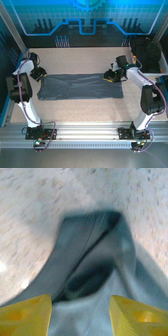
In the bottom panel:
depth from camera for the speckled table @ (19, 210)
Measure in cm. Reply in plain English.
The distance from the camera to the speckled table @ (19, 210) is 10.5 cm.
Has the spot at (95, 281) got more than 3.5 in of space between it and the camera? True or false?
True.
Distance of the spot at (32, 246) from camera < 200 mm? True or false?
True.
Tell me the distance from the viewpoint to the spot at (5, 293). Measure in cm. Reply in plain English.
The spot at (5, 293) lies at roughly 13.0 cm from the camera.
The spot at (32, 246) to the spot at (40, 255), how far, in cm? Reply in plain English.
A straight line from the spot at (32, 246) to the spot at (40, 255) would be 1.1 cm long.
